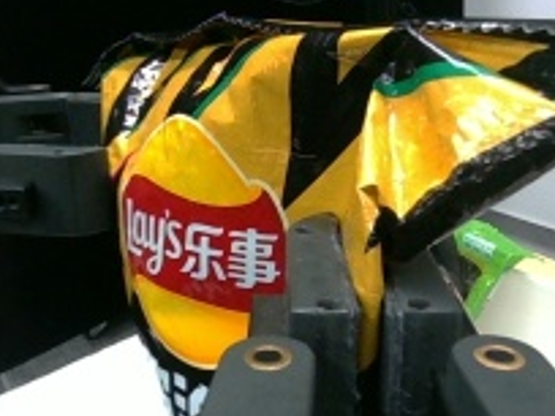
**Question:** depth from camera for pixel [72, 229]
Answer in a sentence.
**Answer:** The picture puts pixel [72, 229] at a depth of 15.9 centimeters.

**Question:** Tell me the distance from the camera to the bag at [265, 172]. Answer in a sentence.
**Answer:** Measured from the camera, the bag at [265, 172] is 11.6 centimeters away.

**Question:** depth of pixel [161, 259]
Answer in a sentence.
**Answer:** Judging by eye, pixel [161, 259] is 12.8 centimeters from the camera.

**Question:** Which one is more in the foreground, pixel [140, 406] or pixel [243, 305]? Answer in a sentence.
**Answer:** The nearer to the camera, of pixel [140, 406] and pixel [243, 305], is pixel [243, 305].

**Question:** Looking at this photo, would you say pixel [428, 91] is nearer to the camera than pixel [137, 275]?
**Answer:** Yes.

**Question:** Could you estimate how far pixel [194, 159] is from the camera? Answer in a sentence.
**Answer:** Looking through the camera, pixel [194, 159] is about 12.2 centimeters away.

